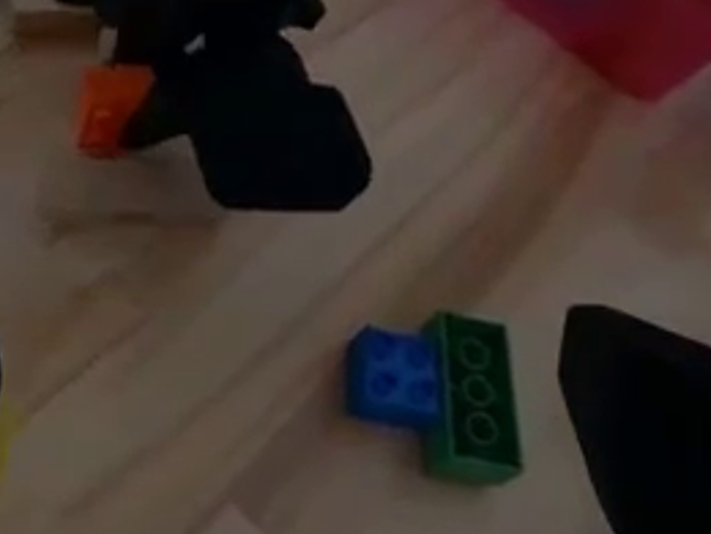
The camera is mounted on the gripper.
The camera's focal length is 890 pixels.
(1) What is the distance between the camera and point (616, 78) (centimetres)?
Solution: 55.3 centimeters
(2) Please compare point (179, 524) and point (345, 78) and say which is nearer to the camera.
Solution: point (179, 524)
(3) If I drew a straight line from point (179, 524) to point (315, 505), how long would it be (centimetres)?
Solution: 5.4 centimeters
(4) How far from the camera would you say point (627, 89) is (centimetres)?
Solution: 55.4 centimeters
